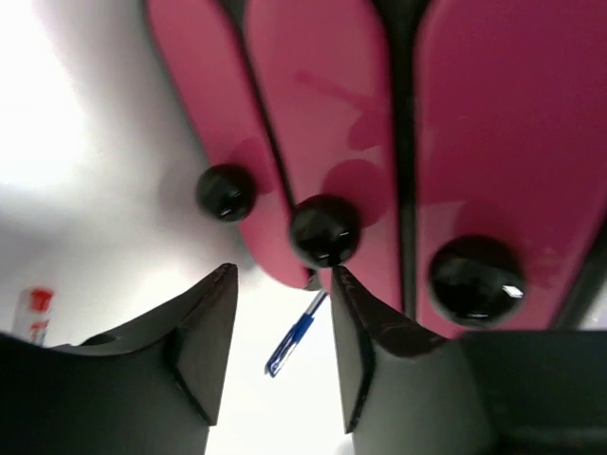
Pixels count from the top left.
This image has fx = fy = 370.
Estimate the true distance between pixel column 460, row 192 and pixel column 387, row 248.
Options: 2.3cm | 8.7cm | 17.0cm | 4.4cm
4.4cm
Depth-wise, pixel column 572, row 109 or pixel column 480, row 174: which comes first?
Options: pixel column 572, row 109 | pixel column 480, row 174
pixel column 572, row 109
Pixel column 142, row 120 or pixel column 387, row 248: which one is nearer the camera?
Options: pixel column 142, row 120 | pixel column 387, row 248
pixel column 387, row 248
